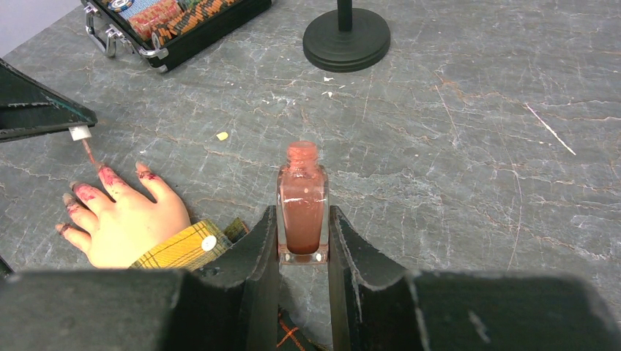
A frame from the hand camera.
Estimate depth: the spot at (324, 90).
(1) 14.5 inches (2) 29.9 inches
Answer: 1
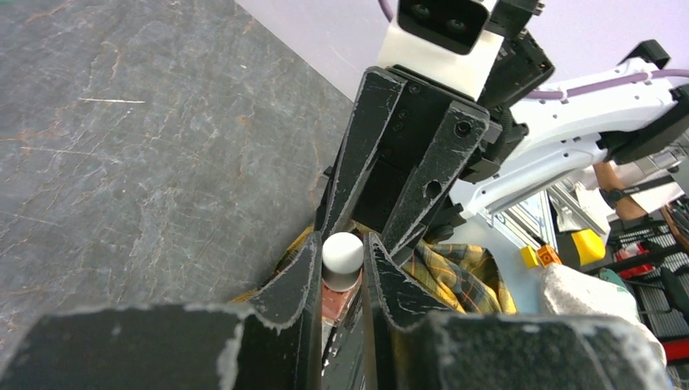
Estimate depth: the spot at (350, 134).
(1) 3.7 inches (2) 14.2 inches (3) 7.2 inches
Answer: 3
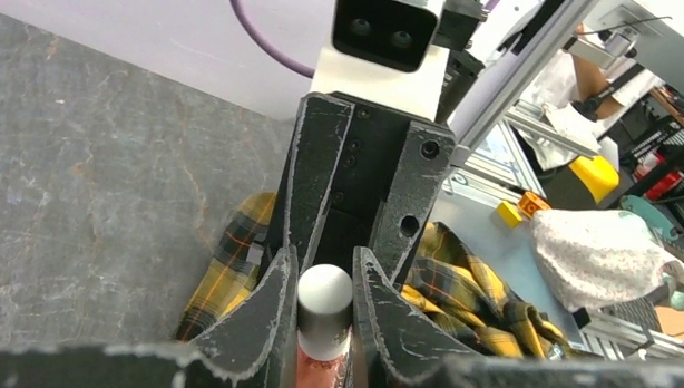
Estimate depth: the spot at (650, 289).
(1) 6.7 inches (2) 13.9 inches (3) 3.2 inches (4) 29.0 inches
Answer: 4
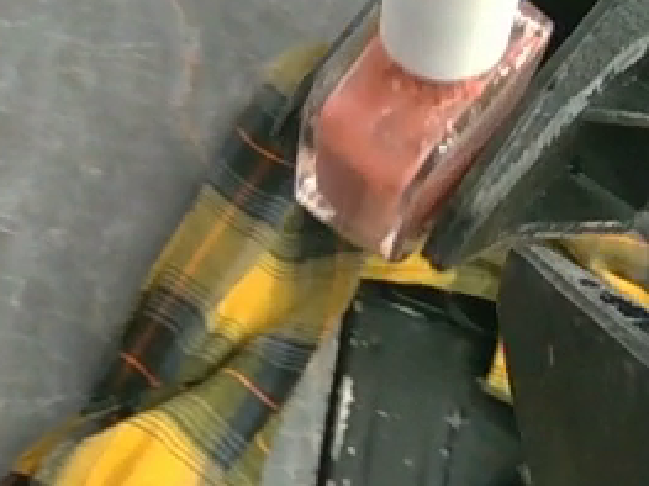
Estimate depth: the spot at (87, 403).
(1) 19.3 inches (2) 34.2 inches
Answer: 1
